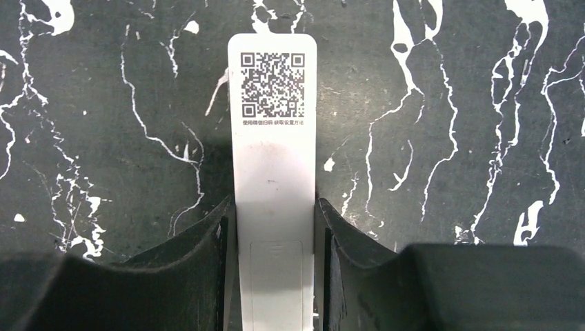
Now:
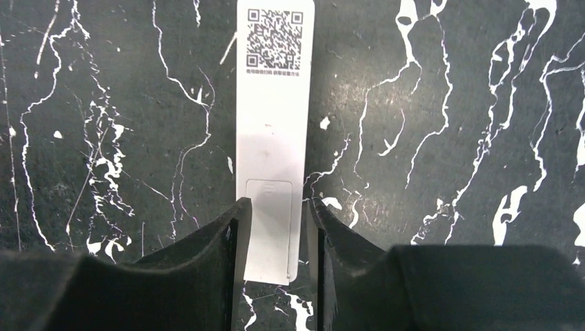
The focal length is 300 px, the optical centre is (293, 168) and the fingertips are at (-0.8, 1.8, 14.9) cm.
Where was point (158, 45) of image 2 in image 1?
[131, 102]
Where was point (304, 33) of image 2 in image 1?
[307, 76]
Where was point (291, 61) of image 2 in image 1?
[294, 109]
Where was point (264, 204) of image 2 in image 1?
[272, 267]
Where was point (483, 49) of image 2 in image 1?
[483, 68]
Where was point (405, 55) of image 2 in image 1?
[405, 83]
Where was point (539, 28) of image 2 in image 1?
[534, 42]
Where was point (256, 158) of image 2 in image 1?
[260, 219]
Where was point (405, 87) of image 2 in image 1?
[410, 116]
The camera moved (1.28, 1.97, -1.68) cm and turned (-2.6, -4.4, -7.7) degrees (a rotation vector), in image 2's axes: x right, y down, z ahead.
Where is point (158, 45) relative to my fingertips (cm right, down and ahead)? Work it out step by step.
In image 1: (131, 102)
Lens distortion: small
With the camera's turn undone = (131, 102) rotated by (2.6, 4.4, 7.7) degrees = (169, 71)
Parallax in y = 71 - 45 = 26 px
Pixels from centre = 71 - 168 = -97 px
Depth = (focal length * move down - pixels from centre * move ahead) / parallax = (300 * 1.97 - (-97) * (-1.68)) / 26 = (591 - 162.96) / 26 = 428.04 / 26 = 16.5 cm
Right of the camera: about -7.5 cm
Down from the camera: about -6.9 cm
From the fingertips = (right, down, depth) - fingertips = (-7.5, -6.9, 16.5) - (-0.8, 1.8, 14.9) = (-6.7, -8.7, 1.6) cm
Would closing now pinch that exact spot? no
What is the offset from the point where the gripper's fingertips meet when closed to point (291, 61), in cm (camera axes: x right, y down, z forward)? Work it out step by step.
In image 1: (294, 109)
Lens distortion: small
With the camera's turn undone = (294, 109) rotated by (2.6, 4.4, 7.7) degrees = (326, 97)
Parallax in y = 97 - 61 = 36 px
Pixels from centre = 97 - 168 = -71 px
Depth = (focal length * move down - pixels from centre * move ahead) / parallax = (300 * 1.97 - (-71) * (-1.68)) / 36 = (591 - 119.28) / 36 = 471.72 / 36 = 13.1 cm
Right of the camera = (x - centre x) * depth / focal length = (291 - 293) * 13.1 / 300 = -0.1 cm
Down from the camera = (y - centre y) * depth / focal length = (61 - 168) * 13.1 / 300 = -4.7 cm
From the fingertips = (right, down, depth) - fingertips = (-0.1, -4.7, 13.1) - (-0.8, 1.8, 14.9) = (0.7, -6.5, -1.8) cm
Would closing now pinch that exact spot? no
